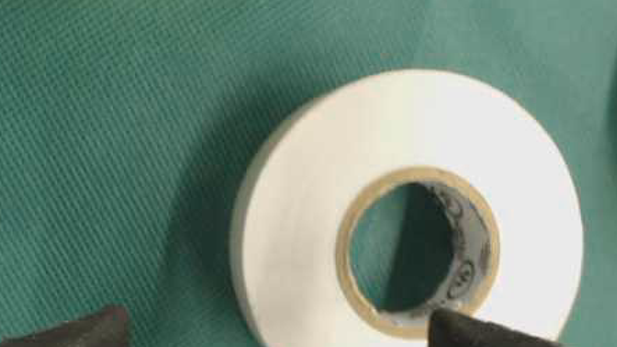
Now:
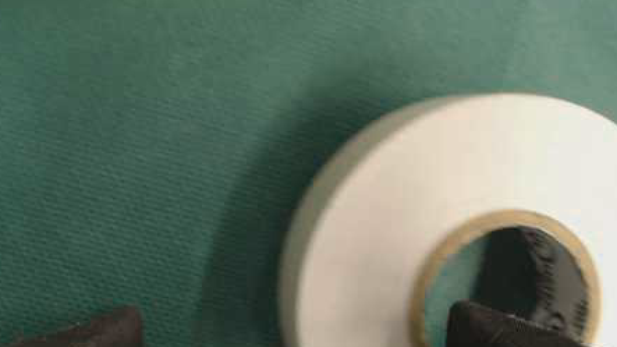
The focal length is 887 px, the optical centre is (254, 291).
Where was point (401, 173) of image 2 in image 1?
[325, 140]
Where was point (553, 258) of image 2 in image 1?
[461, 213]
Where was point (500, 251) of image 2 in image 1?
[419, 212]
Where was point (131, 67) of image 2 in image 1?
[99, 61]
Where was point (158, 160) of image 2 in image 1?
[123, 139]
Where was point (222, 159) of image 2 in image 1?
[177, 137]
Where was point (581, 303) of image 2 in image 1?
[484, 247]
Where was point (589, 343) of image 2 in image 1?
[493, 282]
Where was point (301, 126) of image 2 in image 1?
[243, 108]
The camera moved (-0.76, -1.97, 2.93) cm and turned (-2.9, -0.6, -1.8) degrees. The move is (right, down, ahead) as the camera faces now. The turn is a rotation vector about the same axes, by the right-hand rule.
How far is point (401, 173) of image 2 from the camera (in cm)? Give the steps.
Match in image 1: (325, 140)
Lens distortion: small
With the camera's turn undone = (325, 140) rotated by (2.9, 0.6, 1.8) degrees = (341, 96)
Disparity in y = 96 - 173 = -77 px
Pixels from centre = 96 - 291 = -195 px
Depth = (focal length * move down - pixels from centre * move ahead) / disparity = (887 * (-1.97) - (-195) * 2.93) / (-77) = (-1747.39 - (-571.35)) / (-77) = -1176.04 / (-77) = 15.3 cm
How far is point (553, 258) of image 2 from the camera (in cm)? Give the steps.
Match in image 1: (461, 213)
Lens distortion: small
With the camera's turn undone = (461, 213) rotated by (2.9, 0.6, 1.8) degrees = (475, 174)
Disparity in y = 174 - 258 = -84 px
Pixels from centre = 174 - 291 = -117 px
Depth = (focal length * move down - pixels from centre * move ahead) / disparity = (887 * (-1.97) - (-117) * 2.93) / (-84) = (-1747.39 - (-342.81)) / (-84) = -1404.58 / (-84) = 16.7 cm
